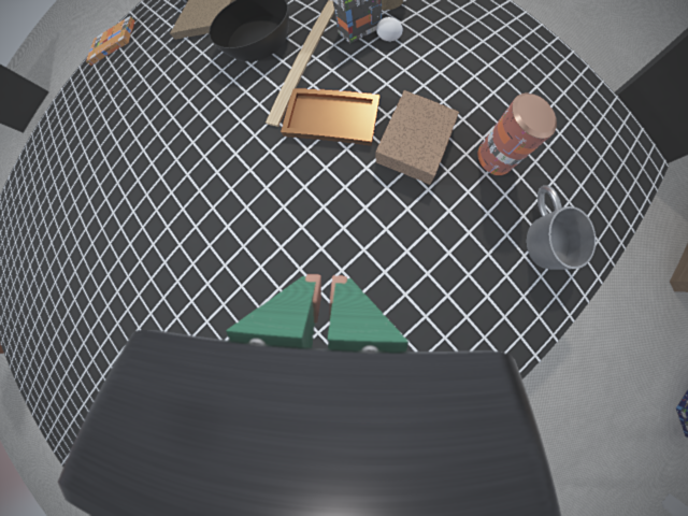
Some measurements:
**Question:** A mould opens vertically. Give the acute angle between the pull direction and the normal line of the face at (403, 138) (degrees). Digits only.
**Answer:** 0

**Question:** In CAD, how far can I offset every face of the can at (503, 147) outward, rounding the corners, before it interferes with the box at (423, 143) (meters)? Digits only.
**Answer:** 0.044

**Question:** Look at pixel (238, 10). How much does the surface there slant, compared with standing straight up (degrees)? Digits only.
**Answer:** 13

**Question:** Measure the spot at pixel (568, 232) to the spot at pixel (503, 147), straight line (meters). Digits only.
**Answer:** 0.166

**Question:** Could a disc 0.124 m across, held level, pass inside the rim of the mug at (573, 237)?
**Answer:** no

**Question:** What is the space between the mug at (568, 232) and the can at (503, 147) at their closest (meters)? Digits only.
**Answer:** 0.042

